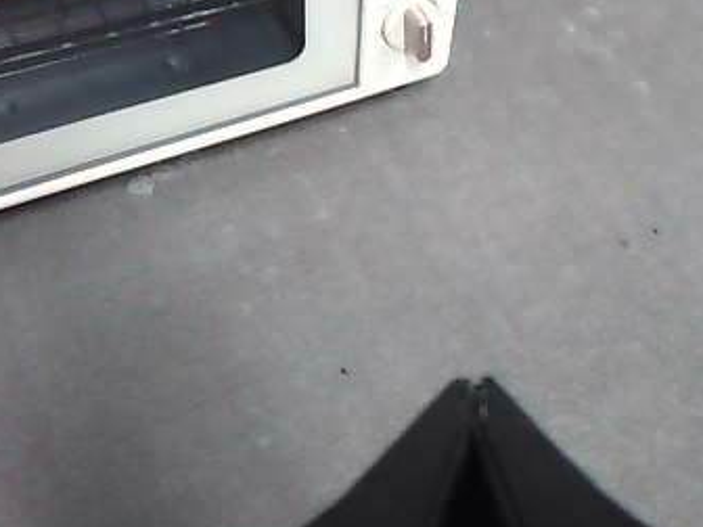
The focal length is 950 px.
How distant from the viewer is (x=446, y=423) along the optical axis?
0.12 m

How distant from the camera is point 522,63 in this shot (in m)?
0.65

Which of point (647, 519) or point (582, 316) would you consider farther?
point (582, 316)

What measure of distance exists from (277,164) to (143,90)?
0.10 meters

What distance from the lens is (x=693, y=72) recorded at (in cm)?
65.3

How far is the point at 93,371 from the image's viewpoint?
50.3 centimetres

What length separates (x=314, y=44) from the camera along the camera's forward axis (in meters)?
0.54

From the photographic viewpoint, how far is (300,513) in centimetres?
46.3

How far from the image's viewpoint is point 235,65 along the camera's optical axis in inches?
20.73

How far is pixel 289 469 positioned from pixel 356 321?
9.1 centimetres

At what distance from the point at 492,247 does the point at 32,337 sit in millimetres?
252

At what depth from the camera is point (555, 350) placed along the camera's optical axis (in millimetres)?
518

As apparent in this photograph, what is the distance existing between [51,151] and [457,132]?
0.24m

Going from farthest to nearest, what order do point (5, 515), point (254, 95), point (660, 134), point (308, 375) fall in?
point (660, 134), point (254, 95), point (308, 375), point (5, 515)

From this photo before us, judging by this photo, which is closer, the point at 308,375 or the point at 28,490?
the point at 28,490

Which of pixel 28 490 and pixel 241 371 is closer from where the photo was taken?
pixel 28 490

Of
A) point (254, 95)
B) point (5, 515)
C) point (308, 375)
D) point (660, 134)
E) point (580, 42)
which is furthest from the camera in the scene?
point (580, 42)

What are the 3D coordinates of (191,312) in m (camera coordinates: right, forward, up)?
(-0.084, 0.525, -0.026)

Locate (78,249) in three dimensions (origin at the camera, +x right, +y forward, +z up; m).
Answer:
(-0.148, 0.546, 0.008)

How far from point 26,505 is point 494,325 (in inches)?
9.69

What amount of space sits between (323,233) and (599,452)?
20.0cm

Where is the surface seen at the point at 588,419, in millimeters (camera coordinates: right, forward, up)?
(125, 493, -82)

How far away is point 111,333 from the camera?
1.696 ft
